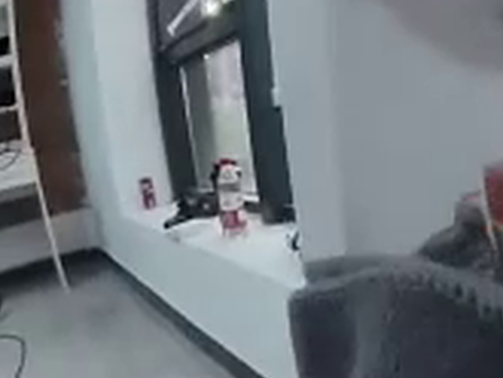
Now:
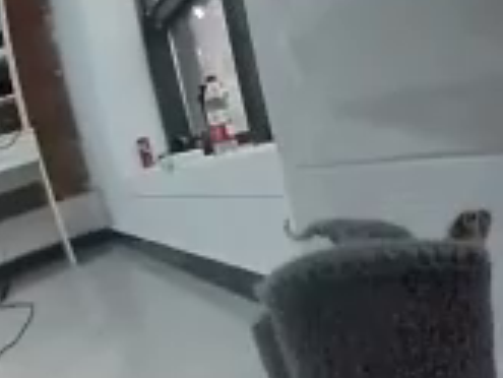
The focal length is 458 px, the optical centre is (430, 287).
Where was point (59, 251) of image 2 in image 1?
[50, 270]
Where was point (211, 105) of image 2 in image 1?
[225, 187]
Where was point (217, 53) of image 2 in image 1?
[231, 107]
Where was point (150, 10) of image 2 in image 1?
[165, 46]
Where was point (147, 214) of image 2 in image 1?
[145, 254]
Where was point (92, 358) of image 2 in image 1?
out of view
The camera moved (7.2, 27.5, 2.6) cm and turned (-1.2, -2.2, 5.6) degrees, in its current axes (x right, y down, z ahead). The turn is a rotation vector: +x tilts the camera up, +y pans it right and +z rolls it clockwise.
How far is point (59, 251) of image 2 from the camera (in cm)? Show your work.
Same point in image 1: (50, 270)
Lens distortion: too large to triangulate
Depth by eye ≈ 243.0 cm
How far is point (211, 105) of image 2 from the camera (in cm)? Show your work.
Same point in image 1: (225, 187)
Lens distortion: too large to triangulate
Depth by eye ≈ 117.9 cm
